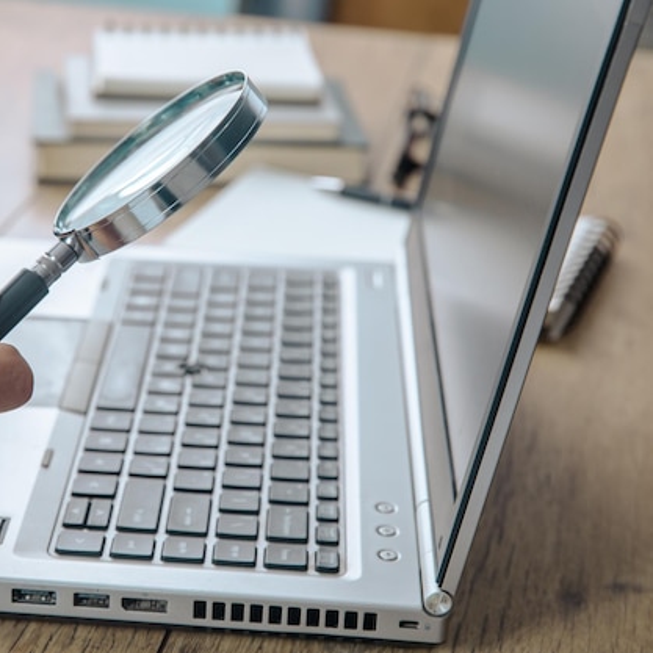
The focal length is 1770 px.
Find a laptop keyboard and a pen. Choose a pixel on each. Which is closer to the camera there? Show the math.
Laptop keyboard: pixel (213, 425), depth ≈ 104.3 cm
Pen: pixel (359, 193), depth ≈ 144.1 cm
Depths: 104.3 < 144.1
Answer: laptop keyboard
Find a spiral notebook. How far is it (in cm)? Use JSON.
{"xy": [204, 60], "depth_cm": 155.9}
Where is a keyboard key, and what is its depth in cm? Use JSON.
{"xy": [126, 368], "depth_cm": 110.4}
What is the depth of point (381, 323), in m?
1.168
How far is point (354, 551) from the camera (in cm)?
94.4
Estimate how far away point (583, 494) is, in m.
1.078
